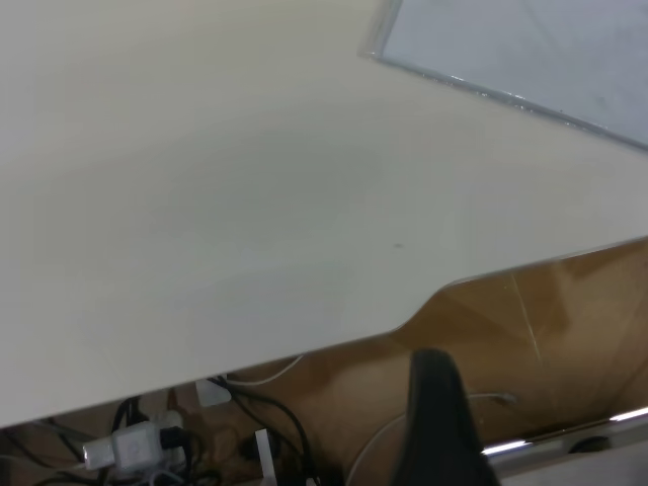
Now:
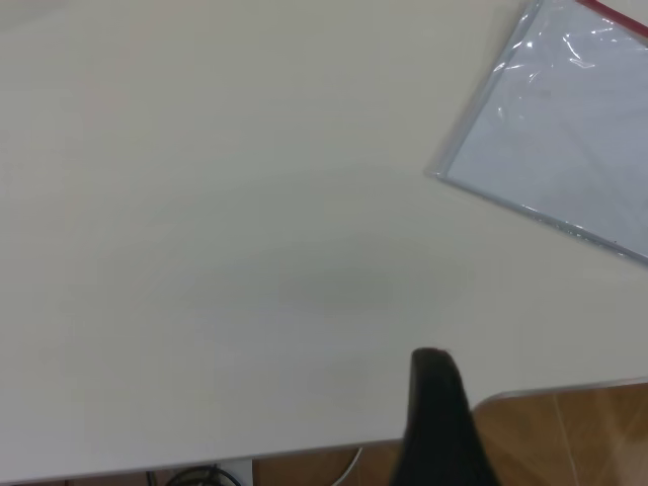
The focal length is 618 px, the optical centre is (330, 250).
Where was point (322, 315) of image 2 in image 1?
[266, 225]
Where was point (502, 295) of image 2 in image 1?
[449, 181]
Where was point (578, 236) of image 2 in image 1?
[522, 108]
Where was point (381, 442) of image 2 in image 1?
[340, 345]
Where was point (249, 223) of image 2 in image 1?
[173, 132]
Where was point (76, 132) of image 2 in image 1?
out of view
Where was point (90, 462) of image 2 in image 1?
[48, 404]
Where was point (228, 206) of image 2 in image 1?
[146, 114]
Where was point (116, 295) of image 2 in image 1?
[40, 229]
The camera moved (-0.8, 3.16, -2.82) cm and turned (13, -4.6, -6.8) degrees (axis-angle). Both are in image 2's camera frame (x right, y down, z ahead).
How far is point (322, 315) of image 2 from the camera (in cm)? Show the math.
Same point in image 1: (266, 225)
Lens distortion: small
Corrected for the turn = (266, 225) rotated by (-13, 4.6, 6.8) degrees = (310, 362)
Parallax in y = 362 - 315 = 47 px
Pixels from centre = 362 - 250 = 112 px
Depth = (focal length * move down - pixels from centre * move ahead) / parallax = (618 * 3.16 - 112 * (-2.82)) / 47 = (1952.88 - (-315.84)) / 47 = 2268.72 / 47 = 48.3 cm
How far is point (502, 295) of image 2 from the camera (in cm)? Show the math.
Same point in image 1: (449, 181)
Lens distortion: small
Corrected for the turn = (449, 181) rotated by (-13, 4.6, 6.8) degrees = (501, 340)
Parallax in y = 340 - 295 = 45 px
Pixels from centre = 340 - 250 = 90 px
Depth = (focal length * move down - pixels from centre * move ahead) / parallax = (618 * 3.16 - 90 * (-2.82)) / 45 = (1952.88 - (-253.8)) / 45 = 2206.68 / 45 = 49.0 cm
